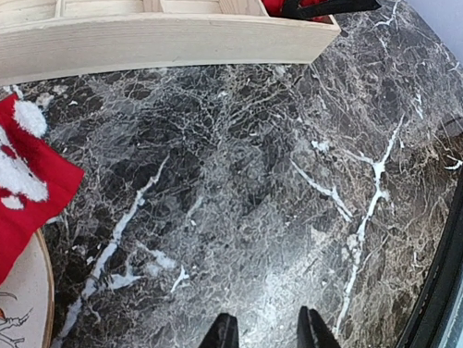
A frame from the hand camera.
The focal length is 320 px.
Quick question: up or down in the image to get the gripper closer to the round beige plate at (13, 334)?
[1] down [2] up
1

To get the red fabric sock at (25, 182) onto the round beige plate at (13, 334), is the required image direction down or up?
[1] down [2] up
1

i need to know: does the red fabric sock at (25, 182) go farther from the camera or closer to the camera when it's moved to the wooden divided tray at (68, 4)?
[1] closer [2] farther
2

Measured from the camera, is the wooden divided tray at (68, 4) closer or farther than the round beige plate at (13, 334)?
[1] closer [2] farther
2

